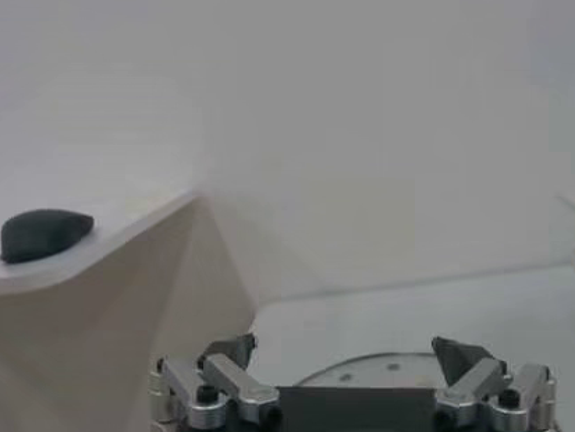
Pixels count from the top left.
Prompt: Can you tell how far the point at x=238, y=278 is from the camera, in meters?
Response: 0.755

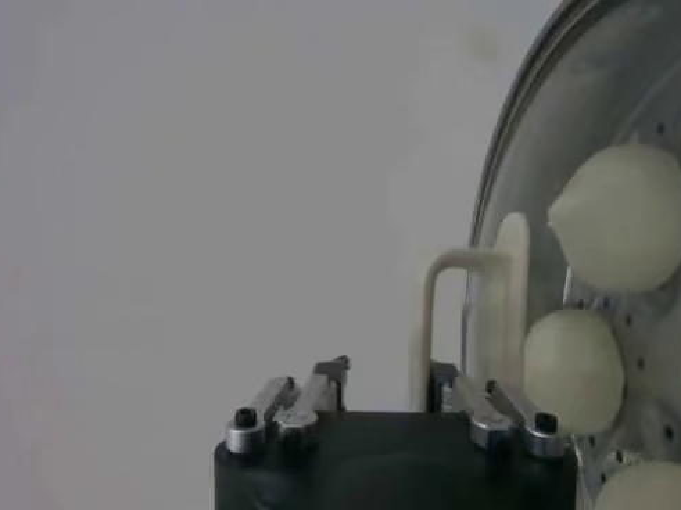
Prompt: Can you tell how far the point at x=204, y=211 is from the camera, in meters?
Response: 0.515

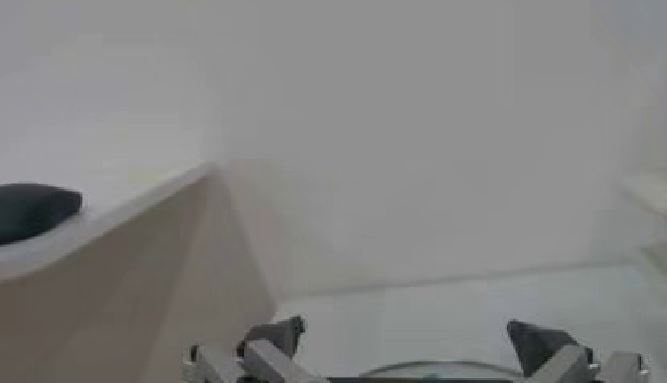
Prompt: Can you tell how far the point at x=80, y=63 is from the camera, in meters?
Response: 0.709

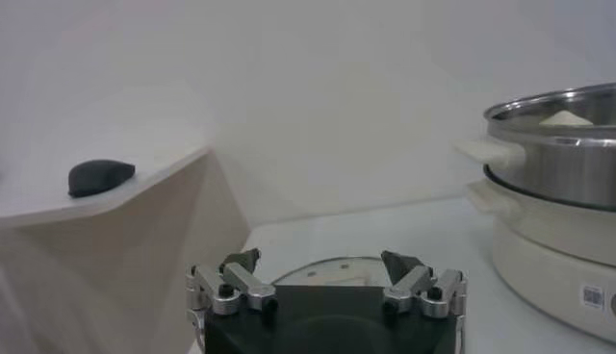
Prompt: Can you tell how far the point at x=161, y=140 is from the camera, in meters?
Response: 0.706

